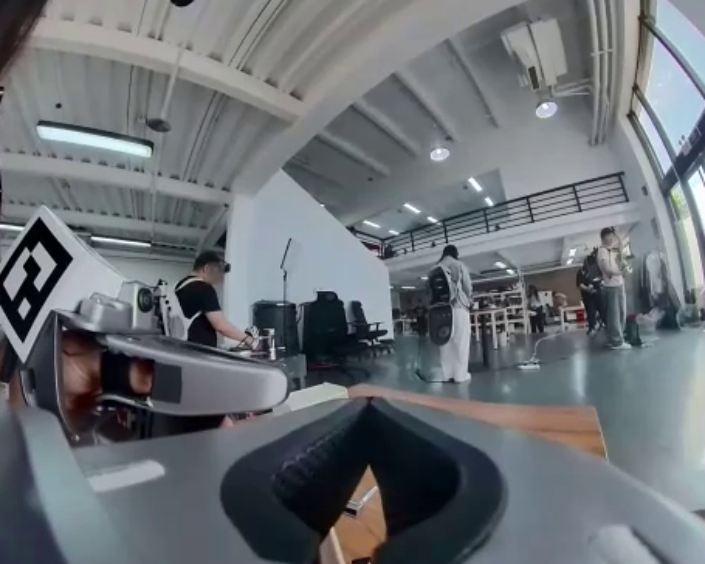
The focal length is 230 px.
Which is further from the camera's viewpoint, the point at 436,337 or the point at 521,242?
the point at 521,242

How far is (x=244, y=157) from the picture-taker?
245.1 centimetres

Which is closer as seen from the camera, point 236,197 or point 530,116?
point 236,197

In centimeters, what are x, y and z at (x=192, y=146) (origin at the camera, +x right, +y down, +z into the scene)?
(-177.2, -146.8, 212.5)

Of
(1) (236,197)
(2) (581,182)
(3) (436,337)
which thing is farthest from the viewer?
(2) (581,182)

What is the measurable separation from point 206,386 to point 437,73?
6558 mm

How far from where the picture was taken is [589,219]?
12.363 feet

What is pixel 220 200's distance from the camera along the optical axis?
306.2 centimetres

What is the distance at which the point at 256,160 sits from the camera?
227.6cm

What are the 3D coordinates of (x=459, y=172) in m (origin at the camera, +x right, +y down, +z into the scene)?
(3.177, -3.326, 6.256)

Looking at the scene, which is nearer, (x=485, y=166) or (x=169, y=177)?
(x=169, y=177)

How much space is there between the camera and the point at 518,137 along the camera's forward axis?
4.894 metres

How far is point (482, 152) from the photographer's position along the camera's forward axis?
570.2cm

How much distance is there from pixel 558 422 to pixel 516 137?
7.358 m

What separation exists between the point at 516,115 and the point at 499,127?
623 millimetres

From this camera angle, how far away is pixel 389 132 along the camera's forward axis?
5.891 meters

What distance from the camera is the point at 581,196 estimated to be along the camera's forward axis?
3937mm

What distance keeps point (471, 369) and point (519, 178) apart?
5471mm

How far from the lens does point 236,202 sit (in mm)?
2820

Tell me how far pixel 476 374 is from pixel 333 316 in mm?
2098

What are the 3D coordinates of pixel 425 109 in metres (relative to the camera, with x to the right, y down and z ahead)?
(1.839, -4.591, 5.184)

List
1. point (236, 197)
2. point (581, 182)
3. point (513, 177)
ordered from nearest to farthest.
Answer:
point (236, 197) → point (581, 182) → point (513, 177)

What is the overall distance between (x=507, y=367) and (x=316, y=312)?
265.9 cm
